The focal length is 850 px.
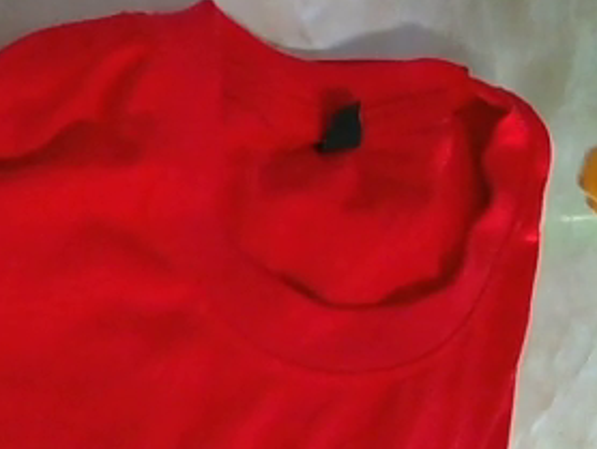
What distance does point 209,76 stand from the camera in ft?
0.711

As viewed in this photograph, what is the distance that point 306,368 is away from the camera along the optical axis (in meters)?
0.256

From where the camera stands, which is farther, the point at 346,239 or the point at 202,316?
the point at 346,239

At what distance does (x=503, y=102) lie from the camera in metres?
0.325

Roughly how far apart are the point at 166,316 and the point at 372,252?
8.2cm

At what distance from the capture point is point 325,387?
10.34 inches

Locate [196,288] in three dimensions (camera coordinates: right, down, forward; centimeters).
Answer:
(-2.7, 1.7, 22.5)

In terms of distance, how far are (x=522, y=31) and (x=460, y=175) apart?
0.108 meters

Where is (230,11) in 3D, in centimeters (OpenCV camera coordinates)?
(-2.0, -6.4, 24.9)

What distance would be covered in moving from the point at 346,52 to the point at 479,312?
10.6 centimetres

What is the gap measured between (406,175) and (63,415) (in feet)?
0.468

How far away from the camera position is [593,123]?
0.450 metres

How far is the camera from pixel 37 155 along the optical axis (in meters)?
0.185

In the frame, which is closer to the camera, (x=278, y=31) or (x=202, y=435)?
(x=202, y=435)

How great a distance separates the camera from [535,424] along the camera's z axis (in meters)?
0.428

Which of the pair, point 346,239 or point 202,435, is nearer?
point 202,435

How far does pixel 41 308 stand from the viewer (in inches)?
7.54
